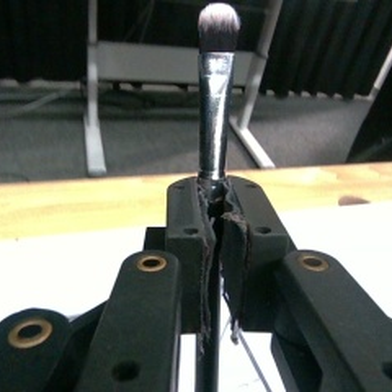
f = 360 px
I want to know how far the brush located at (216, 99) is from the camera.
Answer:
About 9.5 centimeters
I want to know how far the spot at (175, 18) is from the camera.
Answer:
About 175.1 centimeters
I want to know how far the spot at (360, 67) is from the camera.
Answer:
About 236.1 centimeters
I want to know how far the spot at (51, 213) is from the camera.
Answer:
About 31.5 centimeters
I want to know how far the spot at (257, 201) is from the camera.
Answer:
About 9.3 centimeters
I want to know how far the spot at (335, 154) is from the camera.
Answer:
About 183.4 centimeters
